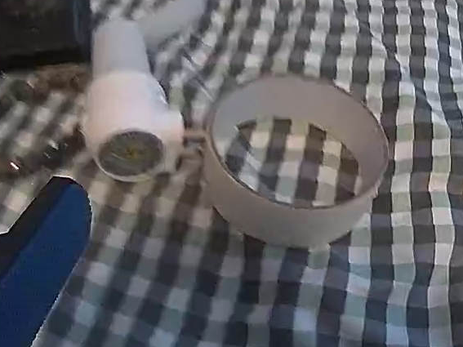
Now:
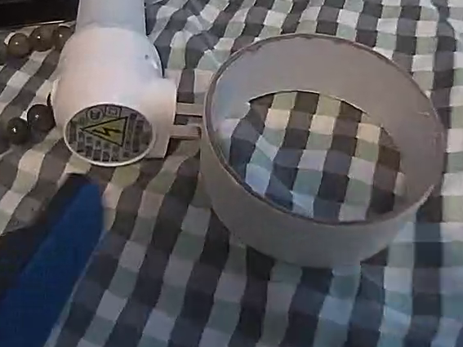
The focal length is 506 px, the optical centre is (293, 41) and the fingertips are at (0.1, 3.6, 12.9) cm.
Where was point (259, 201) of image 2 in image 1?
[252, 194]
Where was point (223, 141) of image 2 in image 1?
[220, 156]
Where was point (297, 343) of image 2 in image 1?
[285, 302]
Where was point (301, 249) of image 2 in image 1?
[285, 231]
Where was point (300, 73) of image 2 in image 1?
[275, 103]
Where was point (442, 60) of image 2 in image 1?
[390, 89]
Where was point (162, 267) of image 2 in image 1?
[178, 254]
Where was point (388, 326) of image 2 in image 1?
[353, 288]
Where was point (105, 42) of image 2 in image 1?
[121, 83]
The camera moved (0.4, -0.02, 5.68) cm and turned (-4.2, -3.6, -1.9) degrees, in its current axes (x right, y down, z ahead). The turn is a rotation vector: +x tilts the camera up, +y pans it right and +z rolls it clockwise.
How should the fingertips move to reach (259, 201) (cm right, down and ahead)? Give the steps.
Same point in image 1: (252, 194)
Lens distortion: small
Without the rotation = (252, 194) rotated by (4.2, 3.6, 1.9) degrees = (280, 153)
Shift in y = 153 - 201 = -48 px
Pixels from centre = 153 - 41 = 112 px
Depth = (focal length × move down - pixels from centre × move ahead) / shift = (506 × (-0.02) - 112 × 5.68) / (-48) = (-10.12 - 636.16) / (-48) = -646.28 / (-48) = 13.5 cm
Right of the camera = (x - centre x) × depth / focal length = (259 - 293) × 13.5 / 506 = -0.9 cm
Down from the camera = (y - centre y) × depth / focal length = (201 - 41) × 13.5 / 506 = 4.3 cm
Offset = (right, down, depth) - fingertips = (-0.9, 4.3, 13.5) - (0.1, 3.6, 12.9) = (-1.0, 0.7, 0.6) cm
Is that point where the fingertips would close? yes
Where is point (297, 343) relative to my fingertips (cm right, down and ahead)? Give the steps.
Same point in image 1: (285, 302)
Lens distortion: too large to triangulate
Depth ≈ 13.2 cm
Right of the camera ≈ 0.1 cm
Down from the camera ≈ 9.1 cm
Offset = (right, down, depth) - fingertips = (0.1, 9.1, 13.2) - (0.1, 3.6, 12.9) = (0.0, 5.5, 0.3) cm
Is that point where the fingertips would close? no
